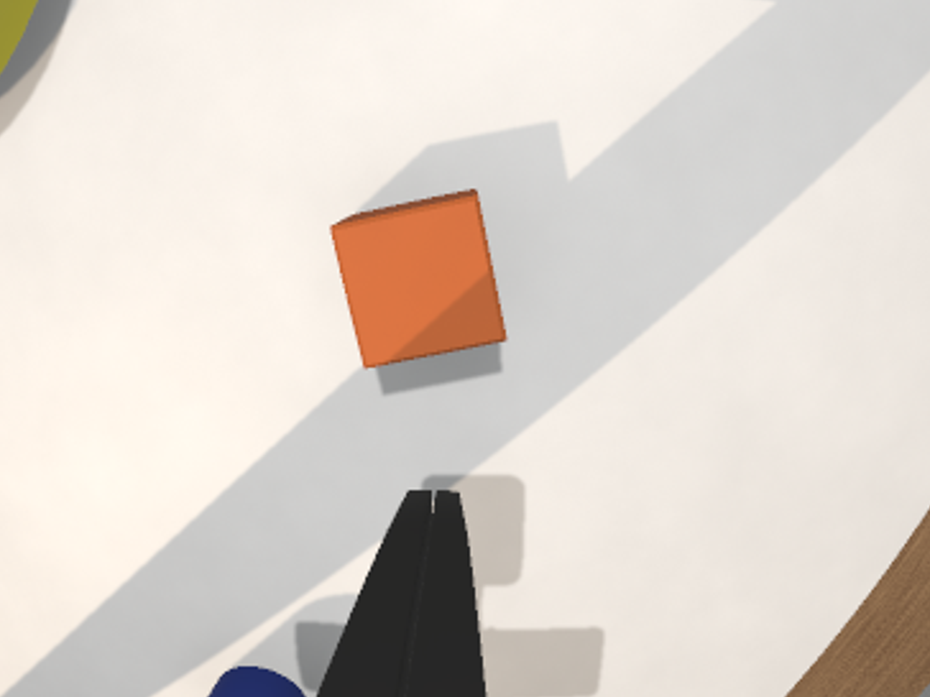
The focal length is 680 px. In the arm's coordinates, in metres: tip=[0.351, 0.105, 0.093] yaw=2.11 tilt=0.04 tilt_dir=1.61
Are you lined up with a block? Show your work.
Block: pixel (420, 279)
Where the gripper would land: (448, 342)
Offset right in the image: about -0.008 m
Offset up in the image: about 0.034 m
Image right, in the arm's axes = (cos(yaw), sin(yaw)) = (cos(2.11), sin(2.11)) = (-0.513, 0.858)
Image up, in the arm's axes = (-sin(yaw), cos(yaw)) = (-0.858, -0.513)
Move = offset right * image right + offset up * image up = -0.008 * (-0.513, 0.858) + 0.034 * (-0.858, -0.513) = (-0.025, -0.024) m
New position = tip + move = (0.351, 0.105) + (-0.025, -0.024) = (0.326, 0.081) m
Length of the move = sqrt((-0.025)^2 + (-0.024)^2) = 0.035 m
Lined up (within 0.02 m)? 0.035 >= 0.02, so no
